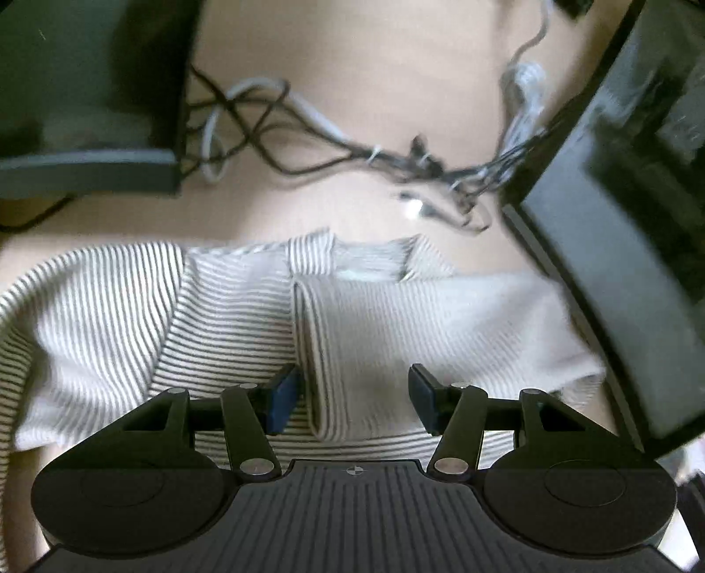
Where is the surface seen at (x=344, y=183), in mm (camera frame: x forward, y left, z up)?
(308, 10, 101)

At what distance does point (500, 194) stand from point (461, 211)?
9.8cm

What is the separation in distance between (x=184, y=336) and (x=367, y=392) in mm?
88

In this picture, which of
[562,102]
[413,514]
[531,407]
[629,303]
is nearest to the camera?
[413,514]

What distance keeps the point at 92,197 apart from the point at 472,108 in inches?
15.91

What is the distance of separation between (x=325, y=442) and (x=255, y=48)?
318mm

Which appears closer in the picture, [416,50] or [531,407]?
[531,407]

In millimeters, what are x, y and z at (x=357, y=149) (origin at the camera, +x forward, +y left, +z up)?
(304, -3, 137)

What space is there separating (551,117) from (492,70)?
0.105 meters

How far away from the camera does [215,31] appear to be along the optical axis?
208 millimetres

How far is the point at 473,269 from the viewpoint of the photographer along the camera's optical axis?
0.294 metres

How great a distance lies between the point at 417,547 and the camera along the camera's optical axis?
4.0 cm

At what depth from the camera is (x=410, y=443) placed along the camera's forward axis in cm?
14.2

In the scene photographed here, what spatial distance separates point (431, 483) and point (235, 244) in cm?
19.9

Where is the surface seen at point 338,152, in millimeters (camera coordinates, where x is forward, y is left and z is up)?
(318, 16, 139)

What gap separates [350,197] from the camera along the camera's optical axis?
0.297 metres

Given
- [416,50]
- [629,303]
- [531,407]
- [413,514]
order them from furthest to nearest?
[416,50] > [629,303] > [531,407] > [413,514]

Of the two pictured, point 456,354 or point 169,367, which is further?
point 456,354

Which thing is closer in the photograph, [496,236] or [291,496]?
[291,496]

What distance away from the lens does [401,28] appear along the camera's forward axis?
0.808 ft

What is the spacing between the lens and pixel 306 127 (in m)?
0.287

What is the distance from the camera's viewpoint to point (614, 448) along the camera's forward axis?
1.98 inches

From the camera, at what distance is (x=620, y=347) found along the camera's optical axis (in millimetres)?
235
